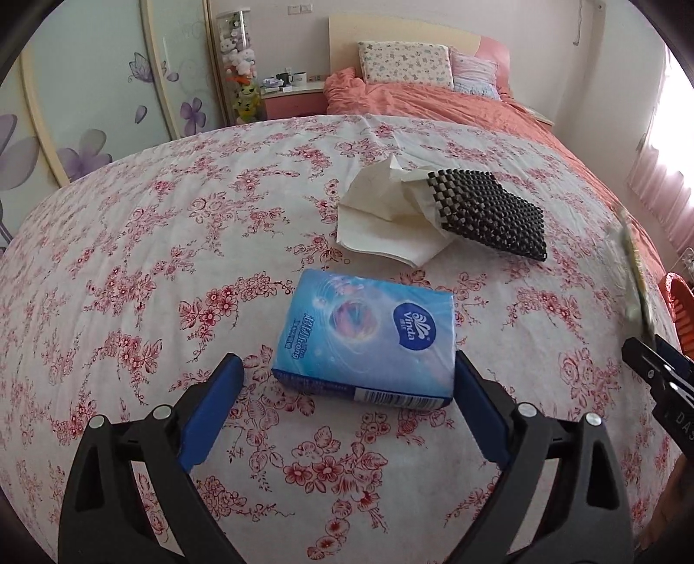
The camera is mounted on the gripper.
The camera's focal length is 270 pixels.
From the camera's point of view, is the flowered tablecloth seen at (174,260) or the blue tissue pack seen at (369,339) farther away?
flowered tablecloth
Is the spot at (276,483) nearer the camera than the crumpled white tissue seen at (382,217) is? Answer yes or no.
yes
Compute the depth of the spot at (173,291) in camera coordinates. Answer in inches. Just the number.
5.6
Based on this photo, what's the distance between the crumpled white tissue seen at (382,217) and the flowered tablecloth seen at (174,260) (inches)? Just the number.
5.6
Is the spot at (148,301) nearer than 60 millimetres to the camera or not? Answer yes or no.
no
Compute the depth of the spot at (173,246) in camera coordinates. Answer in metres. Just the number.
0.165
